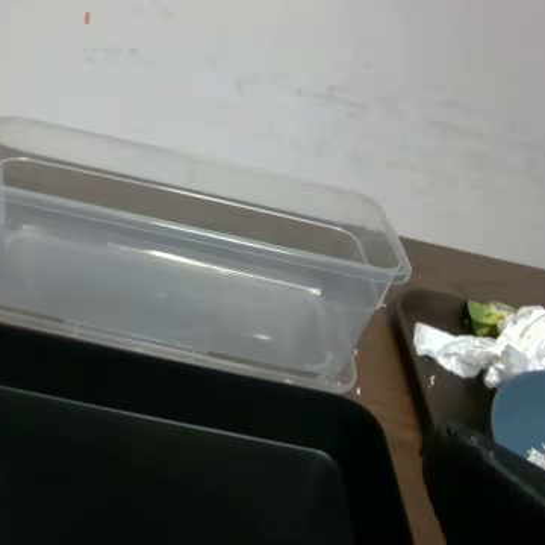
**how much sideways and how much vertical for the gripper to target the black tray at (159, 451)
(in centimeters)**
Left: 2.7 cm, down: 14.2 cm

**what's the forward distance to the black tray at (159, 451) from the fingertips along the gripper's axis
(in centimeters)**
Around 13.6 cm

